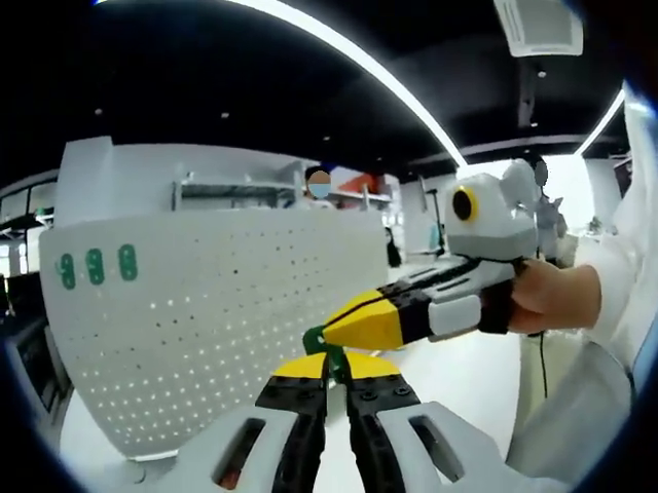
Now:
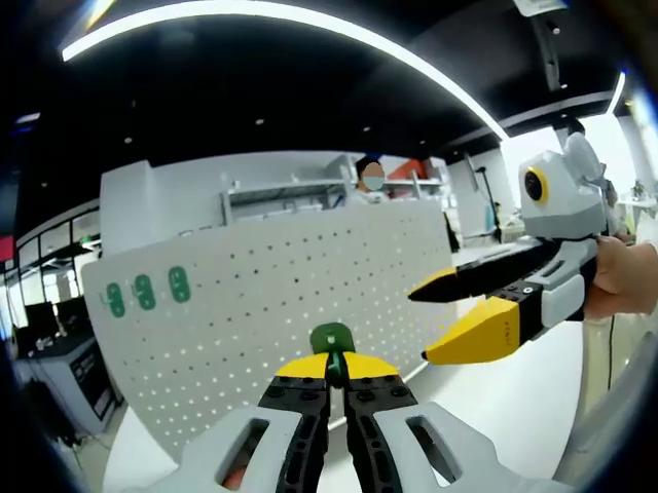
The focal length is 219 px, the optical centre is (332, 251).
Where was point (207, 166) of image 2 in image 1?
[165, 153]
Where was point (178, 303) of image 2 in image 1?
[125, 281]
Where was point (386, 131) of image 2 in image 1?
[345, 144]
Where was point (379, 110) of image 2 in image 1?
[343, 122]
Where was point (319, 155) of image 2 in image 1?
[275, 158]
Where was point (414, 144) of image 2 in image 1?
[371, 159]
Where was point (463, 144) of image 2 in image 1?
[419, 165]
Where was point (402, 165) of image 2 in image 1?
[355, 179]
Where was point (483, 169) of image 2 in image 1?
[435, 192]
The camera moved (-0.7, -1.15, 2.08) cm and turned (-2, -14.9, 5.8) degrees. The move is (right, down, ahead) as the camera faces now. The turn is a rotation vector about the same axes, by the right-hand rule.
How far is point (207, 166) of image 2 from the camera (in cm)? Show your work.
In image 1: (165, 153)
Lens distortion: too large to triangulate
Estimated depth ~ 235.8 cm
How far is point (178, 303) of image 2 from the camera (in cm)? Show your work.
In image 1: (125, 281)
Lens distortion: too large to triangulate
Estimated depth ~ 21.5 cm
